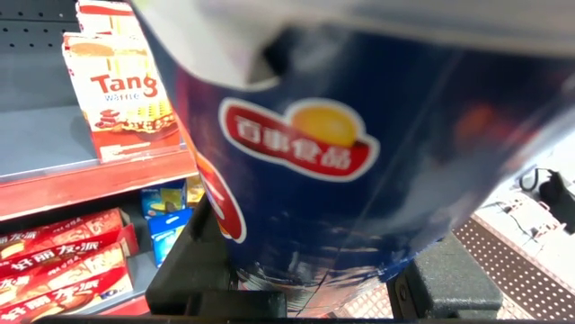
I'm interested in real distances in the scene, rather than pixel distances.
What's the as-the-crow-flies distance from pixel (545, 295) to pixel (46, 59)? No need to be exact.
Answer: 878 millimetres
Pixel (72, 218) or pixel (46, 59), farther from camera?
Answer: pixel (72, 218)
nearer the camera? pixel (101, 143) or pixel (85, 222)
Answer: pixel (101, 143)
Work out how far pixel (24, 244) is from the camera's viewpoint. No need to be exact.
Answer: 544 millimetres
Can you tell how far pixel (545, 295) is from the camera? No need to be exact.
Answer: 472 millimetres
